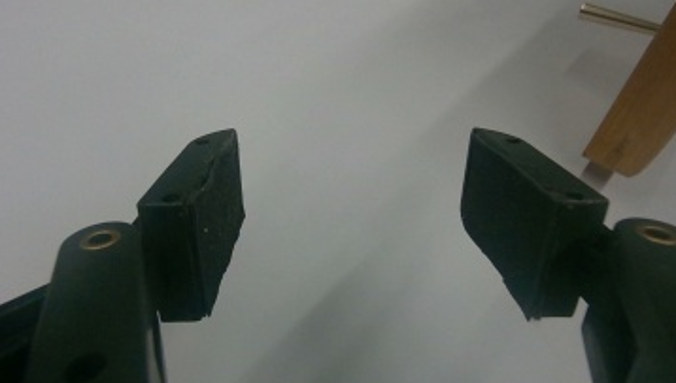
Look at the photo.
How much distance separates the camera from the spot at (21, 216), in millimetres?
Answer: The camera is 162 millimetres from the spot at (21, 216).
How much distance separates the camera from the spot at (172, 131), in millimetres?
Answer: The camera is 193 millimetres from the spot at (172, 131).
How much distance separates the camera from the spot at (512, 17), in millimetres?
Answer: The camera is 276 millimetres from the spot at (512, 17).
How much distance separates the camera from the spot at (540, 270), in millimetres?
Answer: The camera is 80 millimetres from the spot at (540, 270).
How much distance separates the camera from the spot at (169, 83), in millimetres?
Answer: The camera is 214 millimetres from the spot at (169, 83).
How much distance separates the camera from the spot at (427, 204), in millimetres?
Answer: The camera is 177 millimetres from the spot at (427, 204).
